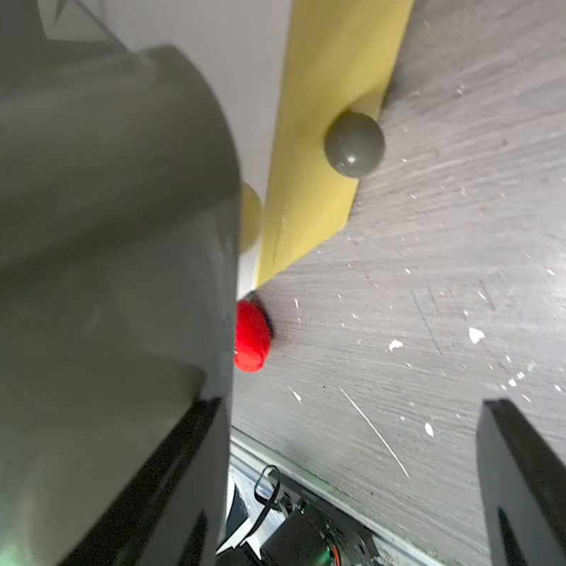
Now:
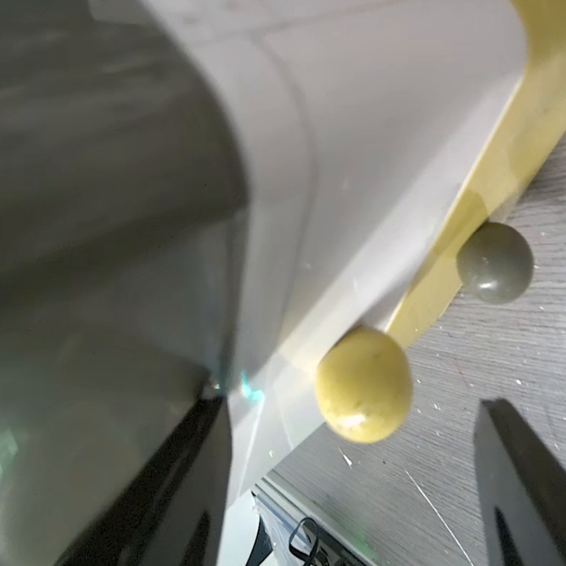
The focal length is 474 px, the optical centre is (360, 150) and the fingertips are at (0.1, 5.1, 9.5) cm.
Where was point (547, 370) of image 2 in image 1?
[424, 253]
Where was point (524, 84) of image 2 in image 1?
out of view
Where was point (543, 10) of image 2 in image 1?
out of view
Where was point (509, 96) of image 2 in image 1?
out of view
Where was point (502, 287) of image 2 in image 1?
[359, 161]
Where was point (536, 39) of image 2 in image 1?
out of view
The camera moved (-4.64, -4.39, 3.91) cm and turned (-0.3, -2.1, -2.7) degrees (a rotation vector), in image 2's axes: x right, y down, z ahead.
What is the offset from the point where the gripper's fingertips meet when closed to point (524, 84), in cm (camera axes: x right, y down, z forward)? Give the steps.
In image 1: out of view, so can't triangulate
Depth ~ 10.8 cm
Right of the camera = (x - centre x) * depth / focal length = (524 - 360) * 10.8 / 474 = 3.7 cm
Down from the camera = (y - centre y) * depth / focal length = (84 - 150) * 10.8 / 474 = -1.5 cm
Offset = (right, down, depth) - fingertips = (3.7, -1.5, 10.8) - (0.1, 5.1, 9.5) = (3.6, -6.6, 1.3) cm
If I closed now, would that point be between the fingertips? no
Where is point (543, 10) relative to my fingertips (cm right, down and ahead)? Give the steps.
In image 1: out of view, so can't triangulate
Depth ~ 11.0 cm
Right of the camera ~ 4.2 cm
Down from the camera ~ -3.0 cm
Offset = (right, down, depth) - fingertips = (4.2, -3.0, 11.0) - (0.1, 5.1, 9.5) = (4.1, -8.1, 1.5) cm
If I closed now, would that point be between the fingertips? no
